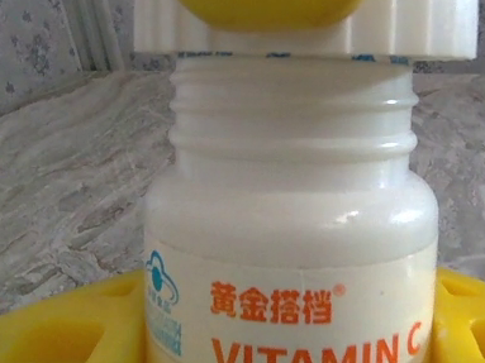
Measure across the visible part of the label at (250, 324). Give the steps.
Actual span ≈ 3.8 cm
Edge pixels: (148, 324), (431, 324)
Span in the image = 431 − 148 = 283 px
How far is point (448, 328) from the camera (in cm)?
7.2
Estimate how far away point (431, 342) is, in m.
0.072
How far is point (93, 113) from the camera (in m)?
0.506
